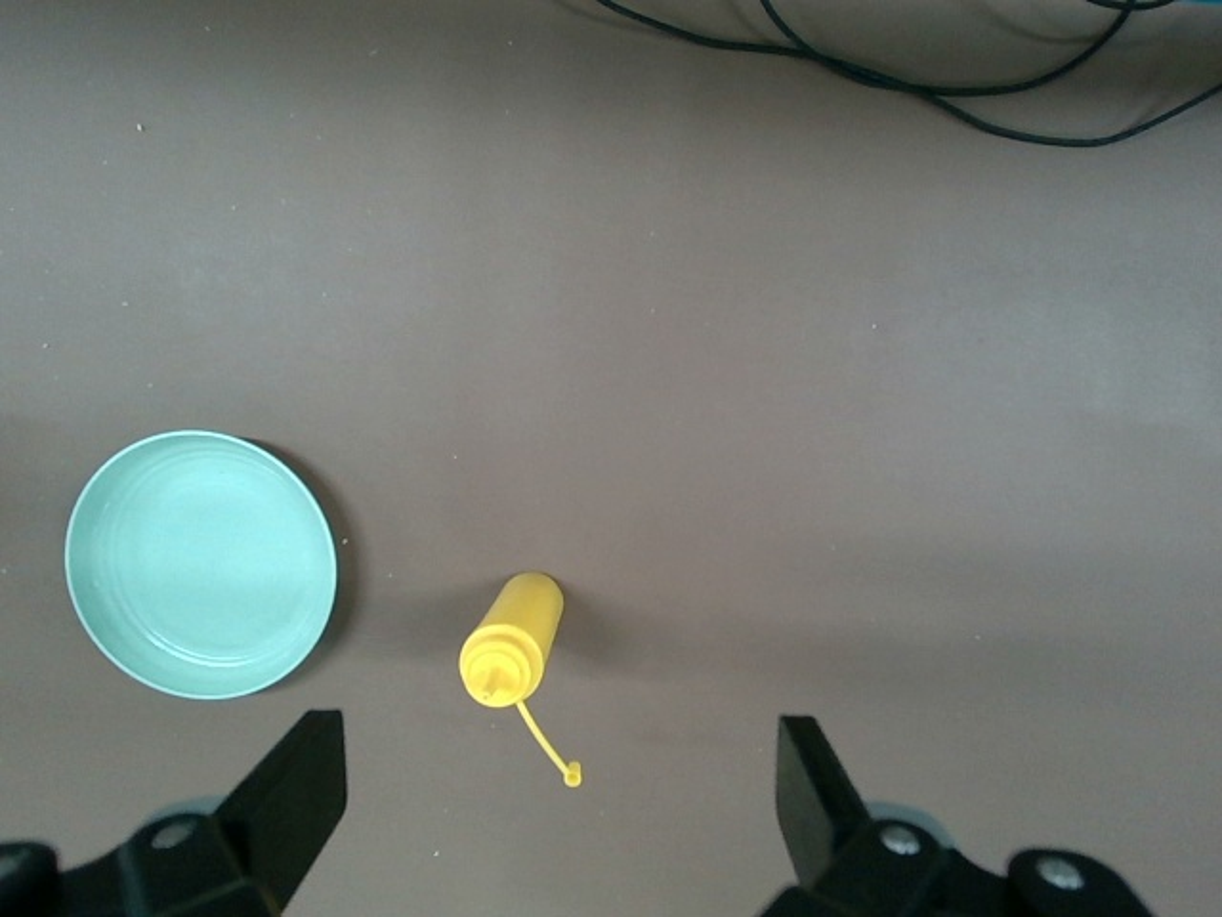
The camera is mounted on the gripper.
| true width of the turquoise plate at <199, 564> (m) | 0.20 |
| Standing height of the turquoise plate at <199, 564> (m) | 0.02 |
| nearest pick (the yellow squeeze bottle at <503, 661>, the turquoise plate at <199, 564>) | yellow squeeze bottle |
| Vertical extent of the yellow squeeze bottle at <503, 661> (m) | 0.16 |
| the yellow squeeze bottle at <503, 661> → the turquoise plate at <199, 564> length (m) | 0.29 |
